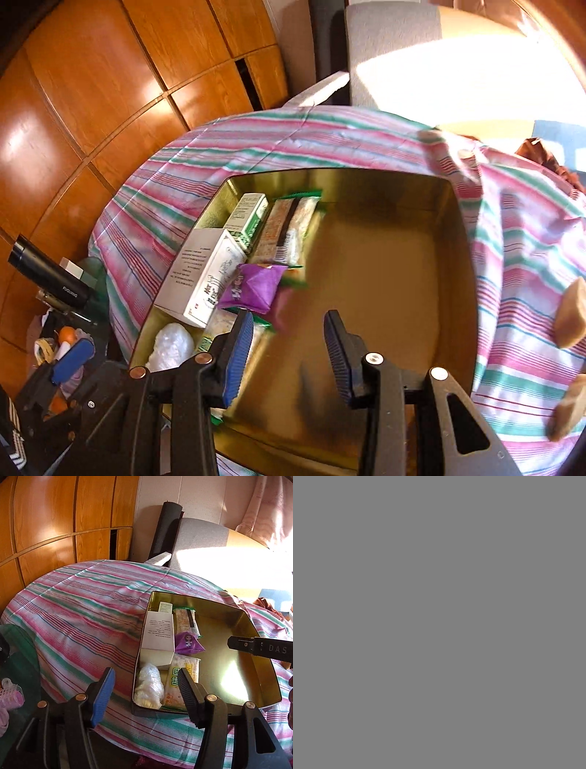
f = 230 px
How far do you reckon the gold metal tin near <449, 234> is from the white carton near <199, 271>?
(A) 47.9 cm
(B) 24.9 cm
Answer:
B
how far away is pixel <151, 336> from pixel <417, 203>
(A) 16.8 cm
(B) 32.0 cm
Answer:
B
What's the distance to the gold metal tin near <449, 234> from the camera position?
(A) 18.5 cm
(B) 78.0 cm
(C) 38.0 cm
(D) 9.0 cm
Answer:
A
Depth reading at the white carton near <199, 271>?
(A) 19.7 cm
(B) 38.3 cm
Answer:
A
